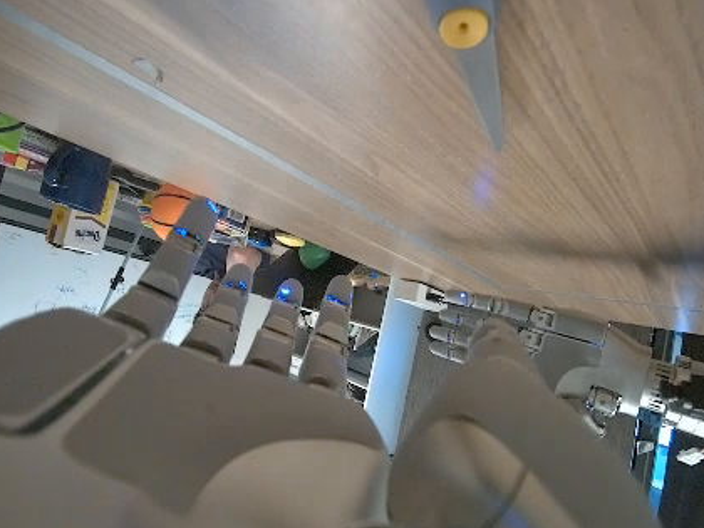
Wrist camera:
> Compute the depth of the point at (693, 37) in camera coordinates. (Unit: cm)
Depth: 14.0 cm.
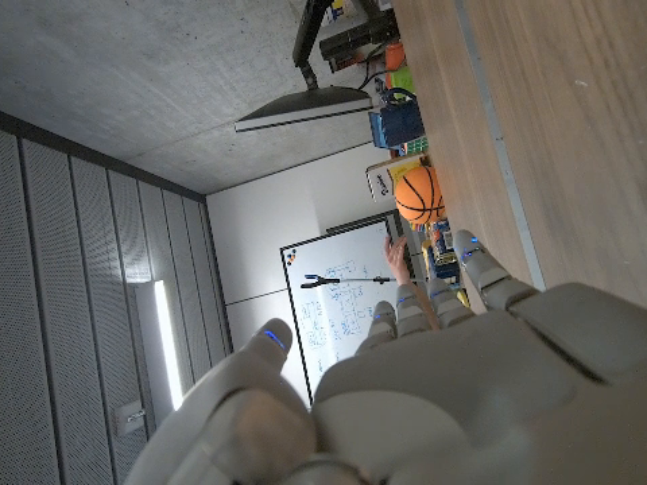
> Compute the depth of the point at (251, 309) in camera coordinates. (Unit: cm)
Depth: 232.3 cm.
